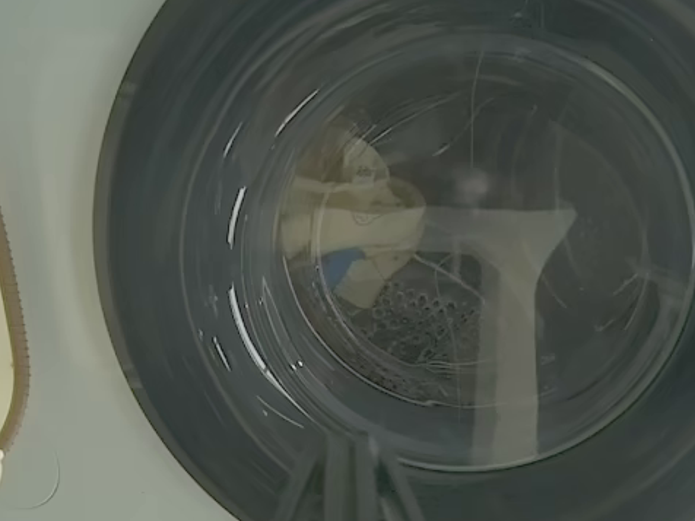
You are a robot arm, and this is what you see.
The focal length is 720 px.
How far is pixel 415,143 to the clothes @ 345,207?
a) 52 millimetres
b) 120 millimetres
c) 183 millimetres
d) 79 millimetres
d
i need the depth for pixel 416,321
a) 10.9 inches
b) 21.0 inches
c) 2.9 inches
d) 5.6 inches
b
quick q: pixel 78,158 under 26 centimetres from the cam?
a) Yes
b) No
b
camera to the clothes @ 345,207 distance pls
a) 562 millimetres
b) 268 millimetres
a
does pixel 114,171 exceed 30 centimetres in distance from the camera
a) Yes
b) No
a
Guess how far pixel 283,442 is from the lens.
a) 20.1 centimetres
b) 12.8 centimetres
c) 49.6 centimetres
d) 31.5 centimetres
c
